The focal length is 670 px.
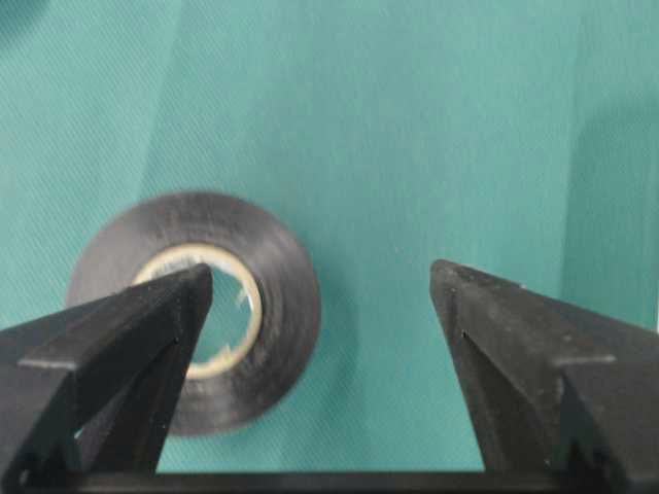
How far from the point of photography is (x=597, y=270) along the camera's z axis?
0.716 ft

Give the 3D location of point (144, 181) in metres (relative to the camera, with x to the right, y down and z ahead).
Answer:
(-0.056, -0.023, 0.208)

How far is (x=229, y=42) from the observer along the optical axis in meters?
0.220

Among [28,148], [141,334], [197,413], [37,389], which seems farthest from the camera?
[28,148]

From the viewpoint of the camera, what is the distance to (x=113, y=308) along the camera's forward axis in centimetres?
11.0

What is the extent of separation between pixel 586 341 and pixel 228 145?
0.481 ft

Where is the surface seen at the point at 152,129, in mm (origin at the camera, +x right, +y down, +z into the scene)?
(-54, -40, 211)

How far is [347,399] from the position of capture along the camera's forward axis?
202mm

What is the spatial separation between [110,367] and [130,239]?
97 millimetres

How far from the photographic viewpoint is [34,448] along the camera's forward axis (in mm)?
72

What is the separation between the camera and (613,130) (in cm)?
22.8

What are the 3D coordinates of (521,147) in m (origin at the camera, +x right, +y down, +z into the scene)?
(0.066, -0.037, 0.224)

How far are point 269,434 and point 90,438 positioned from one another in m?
0.092

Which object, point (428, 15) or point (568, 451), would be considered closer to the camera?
point (568, 451)

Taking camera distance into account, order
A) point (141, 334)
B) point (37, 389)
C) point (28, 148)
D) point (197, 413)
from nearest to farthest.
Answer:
point (37, 389)
point (141, 334)
point (197, 413)
point (28, 148)

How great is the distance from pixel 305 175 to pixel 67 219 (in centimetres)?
7.4

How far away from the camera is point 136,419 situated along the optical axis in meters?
0.122

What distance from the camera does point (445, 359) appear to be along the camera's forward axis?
0.682 ft

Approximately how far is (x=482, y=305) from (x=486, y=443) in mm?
29

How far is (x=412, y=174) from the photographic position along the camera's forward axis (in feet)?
0.715

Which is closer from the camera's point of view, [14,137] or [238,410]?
[238,410]

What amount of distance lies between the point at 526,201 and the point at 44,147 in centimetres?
15.4

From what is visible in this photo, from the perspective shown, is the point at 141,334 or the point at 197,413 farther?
the point at 197,413
